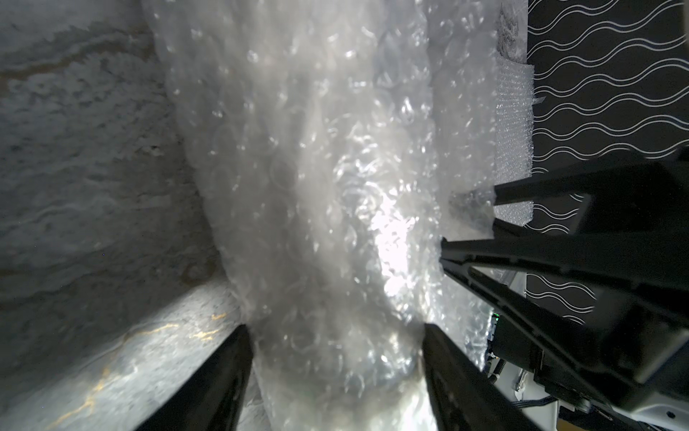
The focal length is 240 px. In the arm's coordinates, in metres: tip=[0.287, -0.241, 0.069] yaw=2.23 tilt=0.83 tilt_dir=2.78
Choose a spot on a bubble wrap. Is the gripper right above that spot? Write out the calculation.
Bubble wrap: at (300, 87)
Where the gripper would land: (340, 343)
Gap right in the image ≈ -0.025 m
Gap up in the image ≈ 0.082 m
Image right, in the arm's axes = (cos(yaw), sin(yaw)) = (cos(2.23), sin(2.23)) = (-0.612, 0.790)
Image up, in the arm's axes = (-sin(yaw), cos(yaw)) = (-0.790, -0.612)
Move = gap right × image right + gap up × image up = -0.025 × (-0.612, 0.790) + 0.082 × (-0.790, -0.612) = (-0.049, -0.070) m
Target = tip + move = (0.287, -0.241) + (-0.049, -0.070) = (0.238, -0.311) m
Distance to move = √((-0.049)² + (-0.070)²) = 0.085 m
Lined up (within 0.02 m)? 0.085 ≥ 0.02, so no
